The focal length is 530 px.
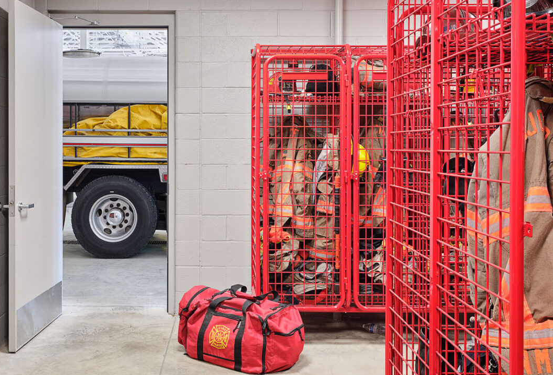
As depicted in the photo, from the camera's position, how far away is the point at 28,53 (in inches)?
139

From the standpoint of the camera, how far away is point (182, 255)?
414cm

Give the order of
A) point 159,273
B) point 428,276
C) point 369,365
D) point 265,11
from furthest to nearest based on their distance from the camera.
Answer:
point 159,273, point 265,11, point 369,365, point 428,276

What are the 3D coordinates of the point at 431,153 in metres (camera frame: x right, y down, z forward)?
(0.47, -0.10, 1.57)

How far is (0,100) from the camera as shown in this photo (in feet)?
11.5

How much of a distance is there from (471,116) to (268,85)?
1.53m

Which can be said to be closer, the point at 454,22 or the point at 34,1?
the point at 454,22

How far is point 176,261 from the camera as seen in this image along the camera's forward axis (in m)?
4.15

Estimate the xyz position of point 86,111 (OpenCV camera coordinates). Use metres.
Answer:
(-2.24, -0.90, 6.33)

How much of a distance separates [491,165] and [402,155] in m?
0.53

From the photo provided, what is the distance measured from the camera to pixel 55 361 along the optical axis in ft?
10.9

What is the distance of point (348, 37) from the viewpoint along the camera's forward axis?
4048 mm

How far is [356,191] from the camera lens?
11.1 feet

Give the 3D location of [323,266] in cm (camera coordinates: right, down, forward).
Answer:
(32, 53, 359)

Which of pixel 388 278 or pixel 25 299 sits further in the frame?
pixel 25 299

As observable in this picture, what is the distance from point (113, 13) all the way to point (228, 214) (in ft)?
5.89

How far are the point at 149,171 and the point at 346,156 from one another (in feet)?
10.9

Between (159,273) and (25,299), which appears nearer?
(25,299)

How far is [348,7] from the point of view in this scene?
4.03 meters

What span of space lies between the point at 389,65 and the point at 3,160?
2.72 m

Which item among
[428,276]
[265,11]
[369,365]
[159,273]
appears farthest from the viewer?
[159,273]

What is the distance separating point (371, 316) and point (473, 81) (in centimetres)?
244

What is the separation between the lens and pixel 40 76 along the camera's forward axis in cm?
373
